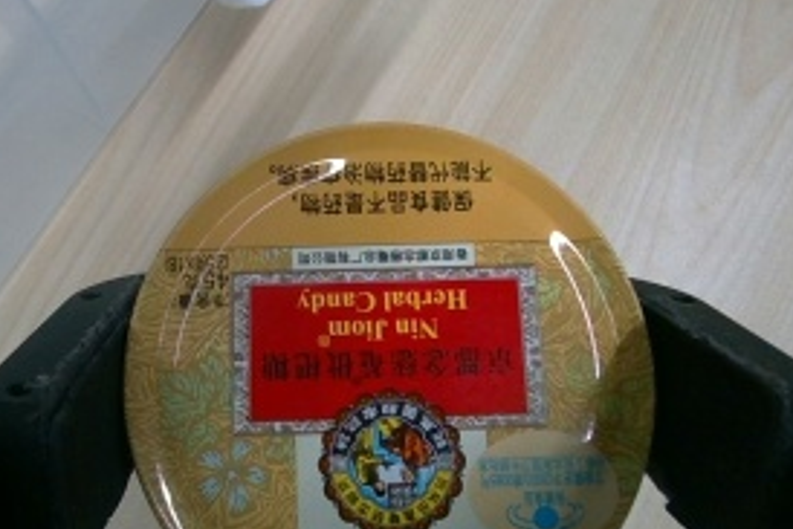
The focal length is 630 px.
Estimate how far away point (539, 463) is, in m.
0.075
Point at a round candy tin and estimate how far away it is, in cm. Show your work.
Position in the image: (392, 371)
Opposite edges: (128, 368), (649, 375)
Span in the image = √((649 − 128)² + (375 − 368)²) = 521 px
True span ≈ 6.4 cm
Distance = focal length × true span ÷ span in the image = 630 × 6.4 ÷ 521 = 7.7 cm
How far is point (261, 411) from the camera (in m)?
0.075
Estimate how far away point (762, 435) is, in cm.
6.7
